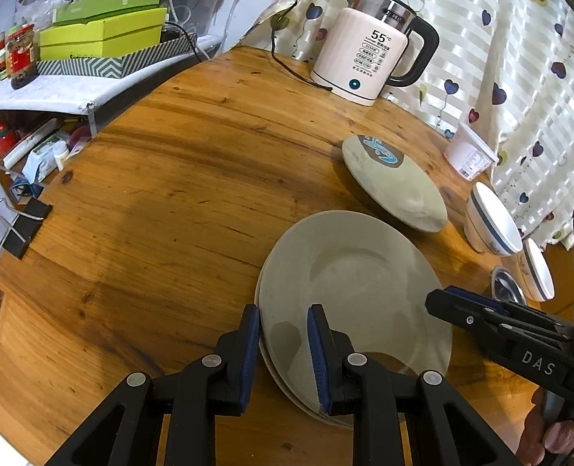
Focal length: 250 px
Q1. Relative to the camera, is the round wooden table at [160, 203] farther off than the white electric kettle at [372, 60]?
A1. No.

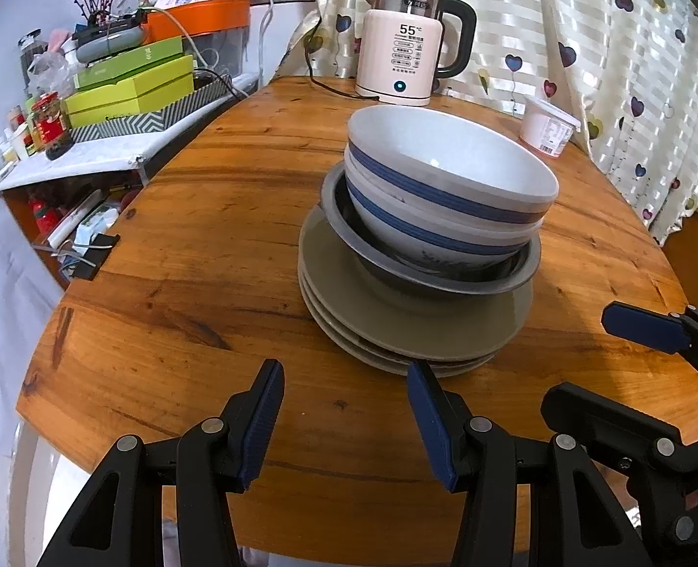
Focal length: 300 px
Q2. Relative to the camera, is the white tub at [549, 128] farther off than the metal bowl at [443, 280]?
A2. Yes.

